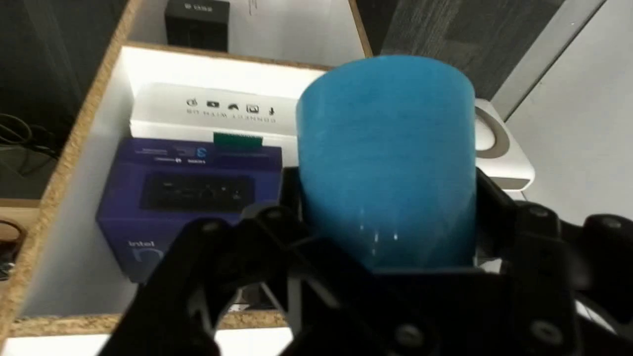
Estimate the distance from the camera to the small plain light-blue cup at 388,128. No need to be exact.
12 cm
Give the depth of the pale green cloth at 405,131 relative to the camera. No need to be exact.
not visible
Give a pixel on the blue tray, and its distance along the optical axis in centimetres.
not in the image
